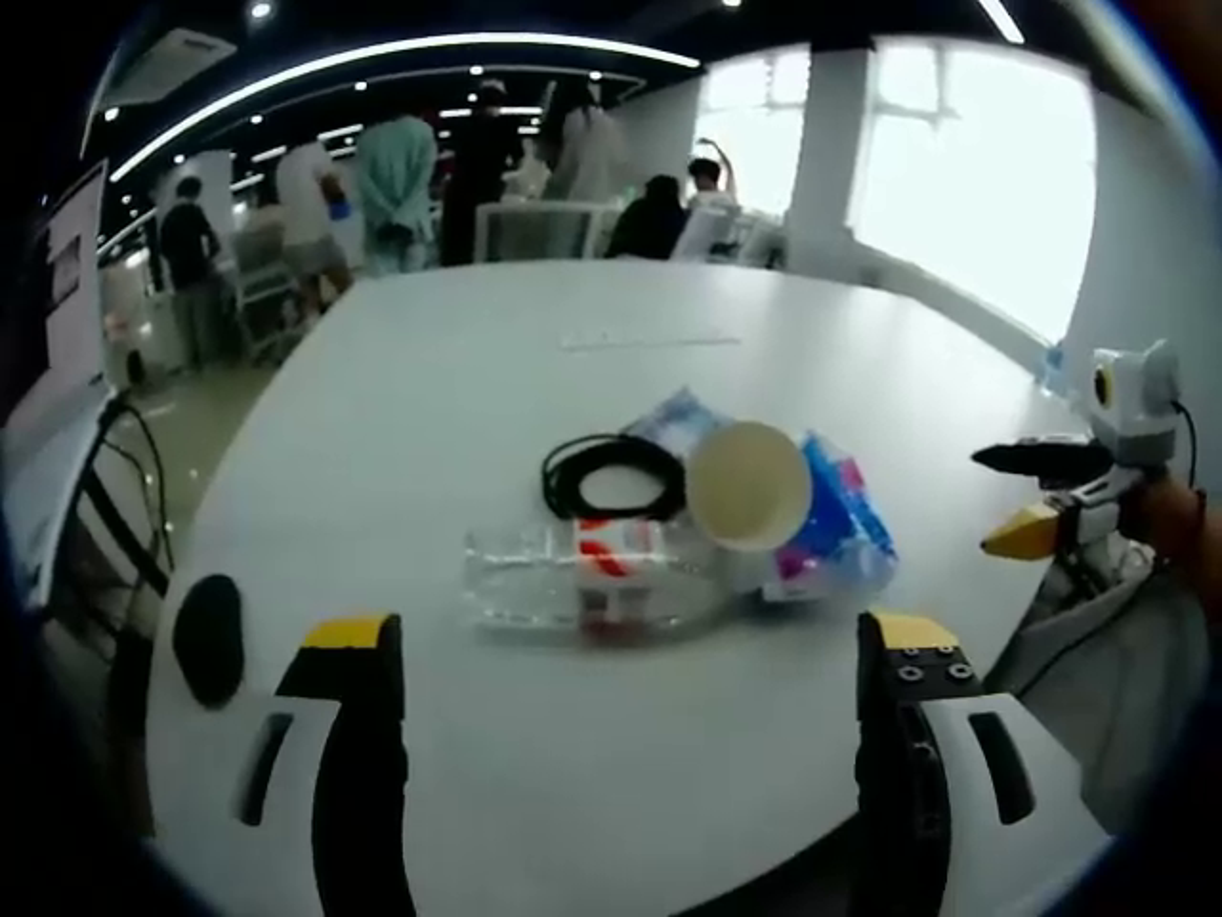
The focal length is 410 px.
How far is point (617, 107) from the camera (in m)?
4.562
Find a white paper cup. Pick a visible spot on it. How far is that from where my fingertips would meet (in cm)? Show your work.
Where the fingertips would meet: at (618, 605), depth ~ 12.4 cm
White paper cup: at (749, 472), depth ~ 21.0 cm
Forward = object depth - fingertip depth = 21.0 - 12.4 = 8.6 cm
Right of the fingertips ~ 6.8 cm
Down from the fingertips ~ -3.8 cm
Straight-line distance = sqrt(forward**2 + right**2 + down**2) = sqrt(8.6**2 + 6.8**2 + (-3.8)**2) = 11.6 cm
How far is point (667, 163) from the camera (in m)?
3.976
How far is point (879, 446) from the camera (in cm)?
41.7
